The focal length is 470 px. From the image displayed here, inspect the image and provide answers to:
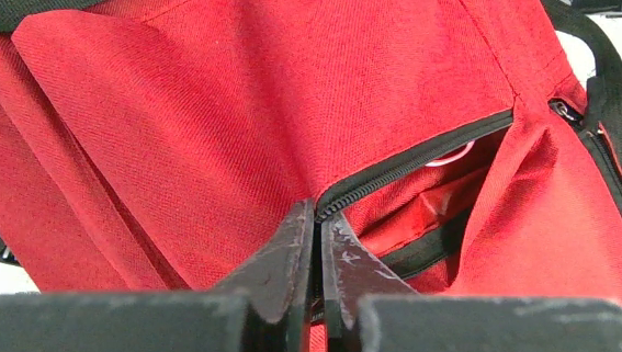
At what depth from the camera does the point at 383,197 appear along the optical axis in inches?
9.75

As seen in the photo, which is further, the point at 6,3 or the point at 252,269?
the point at 6,3

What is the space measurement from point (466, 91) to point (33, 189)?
223 millimetres

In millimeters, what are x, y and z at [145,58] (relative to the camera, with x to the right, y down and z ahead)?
(-78, -56, 223)

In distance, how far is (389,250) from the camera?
9.82 inches

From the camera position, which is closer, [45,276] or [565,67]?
[45,276]

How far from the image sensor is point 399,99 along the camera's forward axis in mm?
208

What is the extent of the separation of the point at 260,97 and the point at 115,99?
66 millimetres

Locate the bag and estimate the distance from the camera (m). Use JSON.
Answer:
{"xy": [297, 72], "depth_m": 0.208}

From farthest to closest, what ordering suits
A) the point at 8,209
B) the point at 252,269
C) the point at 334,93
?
the point at 8,209, the point at 334,93, the point at 252,269

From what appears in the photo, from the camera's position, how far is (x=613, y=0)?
326mm

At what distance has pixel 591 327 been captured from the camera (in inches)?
1.27

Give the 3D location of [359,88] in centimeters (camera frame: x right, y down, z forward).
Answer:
(2.1, -3.8, 20.3)

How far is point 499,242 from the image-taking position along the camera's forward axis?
265 millimetres

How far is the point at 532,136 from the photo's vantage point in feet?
0.839

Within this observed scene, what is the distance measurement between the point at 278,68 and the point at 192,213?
76 mm

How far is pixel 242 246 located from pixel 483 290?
142 mm

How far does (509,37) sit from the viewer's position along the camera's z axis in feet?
0.883
